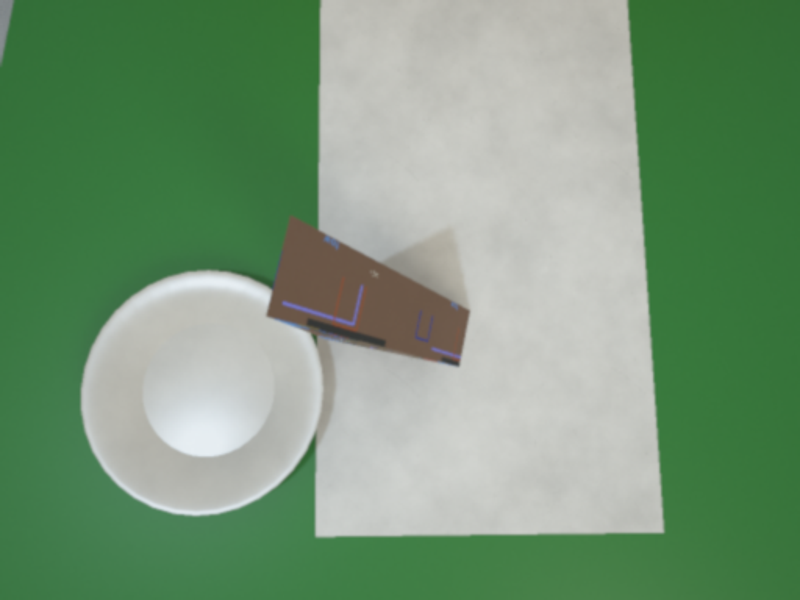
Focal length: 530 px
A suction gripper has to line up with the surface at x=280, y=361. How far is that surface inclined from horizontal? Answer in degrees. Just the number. 25
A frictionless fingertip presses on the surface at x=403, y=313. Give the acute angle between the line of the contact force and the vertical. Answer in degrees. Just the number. 61
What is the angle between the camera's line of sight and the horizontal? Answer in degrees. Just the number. 83
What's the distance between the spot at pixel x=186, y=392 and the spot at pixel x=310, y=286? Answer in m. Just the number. 0.19
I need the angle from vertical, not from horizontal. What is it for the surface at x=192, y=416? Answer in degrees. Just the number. 90
